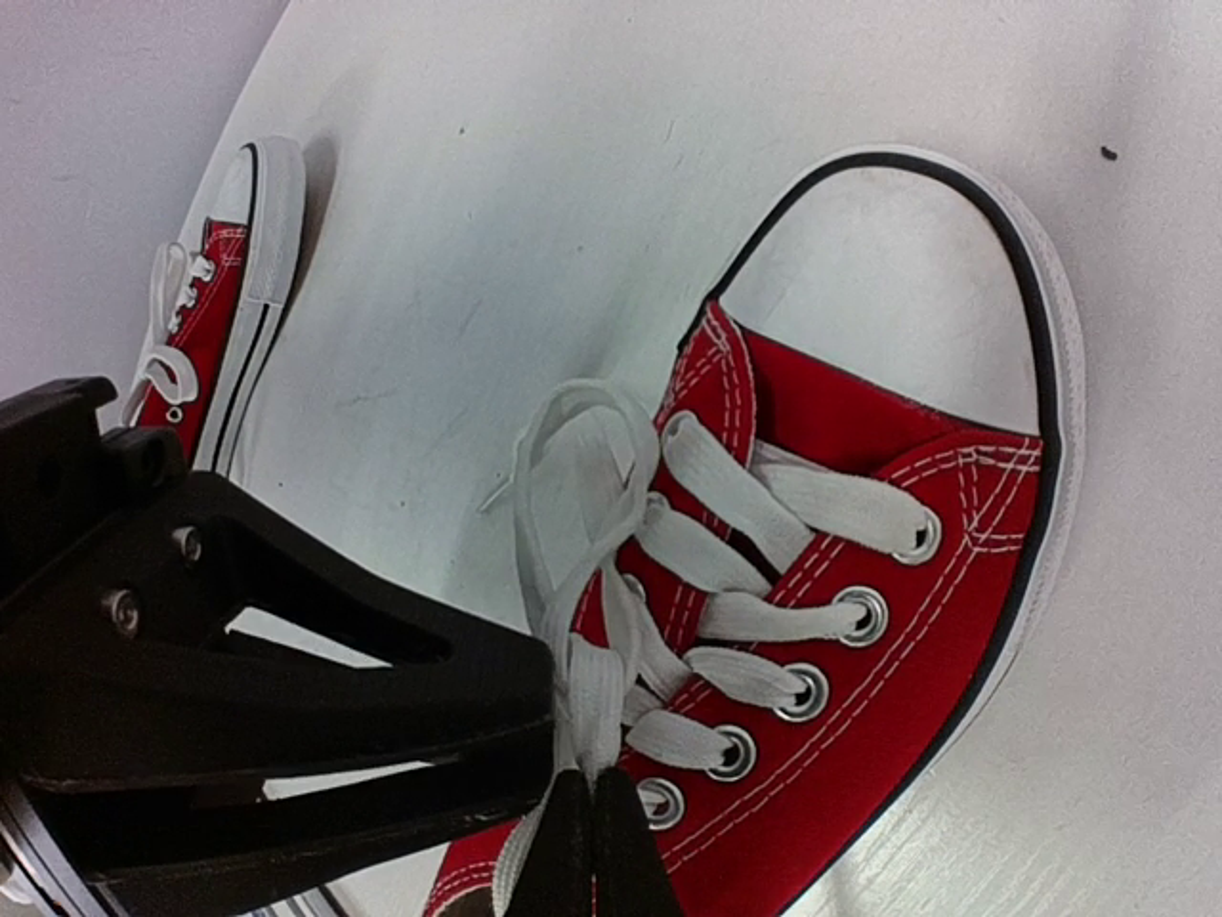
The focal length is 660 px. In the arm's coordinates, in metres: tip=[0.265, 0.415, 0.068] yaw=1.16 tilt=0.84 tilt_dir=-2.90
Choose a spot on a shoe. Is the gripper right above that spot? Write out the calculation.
Shoe: pixel (808, 587)
Where the gripper would land: (660, 765)
Error right in the image ≈ 0.025 m
Error up in the image ≈ 0.031 m
Image right, in the arm's axes = (cos(yaw), sin(yaw)) = (cos(1.16), sin(1.16)) = (0.399, 0.917)
Image up, in the arm's axes = (-sin(yaw), cos(yaw)) = (-0.917, 0.399)
Move = error right * image right + error up * image up = 0.025 * (0.399, 0.917) + 0.031 * (-0.917, 0.399) = (-0.018, 0.035) m
Target = tip + move = (0.265, 0.415) + (-0.018, 0.035) = (0.247, 0.450) m
Distance to move = sqrt((-0.018)^2 + 0.035^2) = 0.039 m
Lined up (within 0.02 m)? 0.039 >= 0.02, so no
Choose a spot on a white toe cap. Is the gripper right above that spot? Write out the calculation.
White toe cap: pixel (884, 277)
Where the gripper would land: (660, 765)
Error right in the image ≈ 0.043 m
Error up in the image ≈ 0.082 m
Image right, in the arm's axes = (cos(yaw), sin(yaw)) = (cos(1.16), sin(1.16)) = (0.399, 0.917)
Image up, in the arm's axes = (-sin(yaw), cos(yaw)) = (-0.917, 0.399)
Move = error right * image right + error up * image up = 0.043 * (0.399, 0.917) + 0.082 * (-0.917, 0.399) = (-0.058, 0.072) m
Target = tip + move = (0.265, 0.415) + (-0.058, 0.072) = (0.207, 0.487) m
Distance to move = sqrt((-0.058)^2 + 0.072^2) = 0.092 m
Lined up (within 0.02 m)? 0.092 >= 0.02, so no
